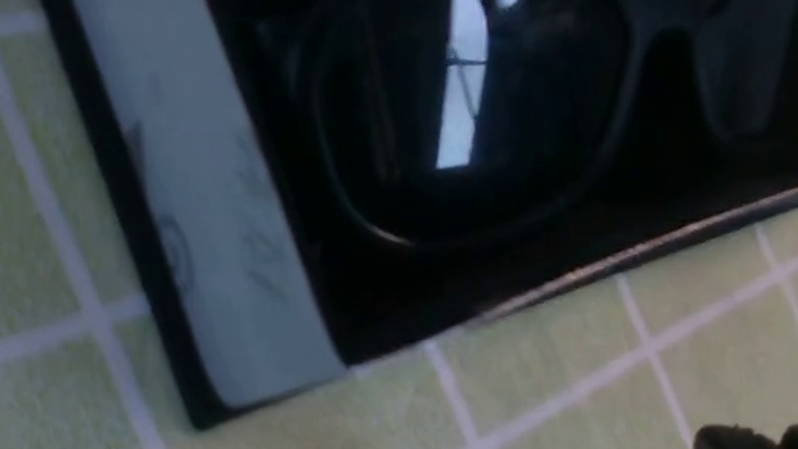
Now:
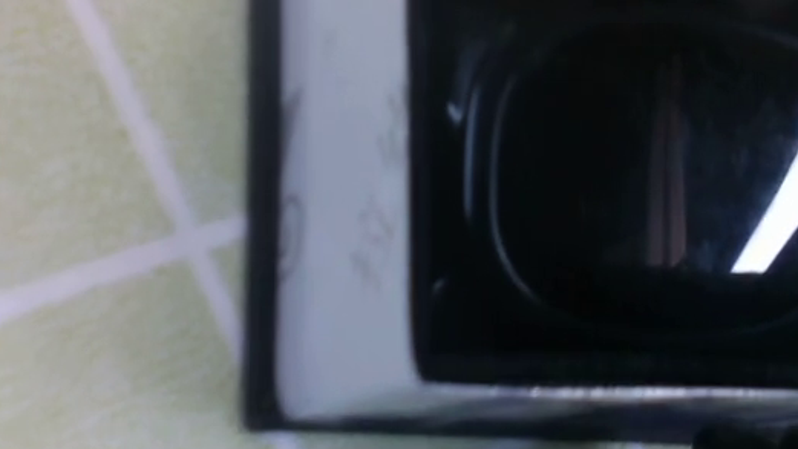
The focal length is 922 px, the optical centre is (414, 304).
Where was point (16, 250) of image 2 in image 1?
out of view
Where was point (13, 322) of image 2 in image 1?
out of view
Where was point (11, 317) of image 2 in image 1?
out of view
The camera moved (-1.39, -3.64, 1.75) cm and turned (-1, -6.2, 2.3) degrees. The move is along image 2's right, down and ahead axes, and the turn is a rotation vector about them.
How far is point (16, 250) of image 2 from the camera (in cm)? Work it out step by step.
In image 1: out of view, so can't triangulate
Estimated depth ≈ 10.4 cm
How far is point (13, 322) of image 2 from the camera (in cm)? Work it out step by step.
In image 1: out of view, so can't triangulate
Estimated depth ≈ 10.3 cm
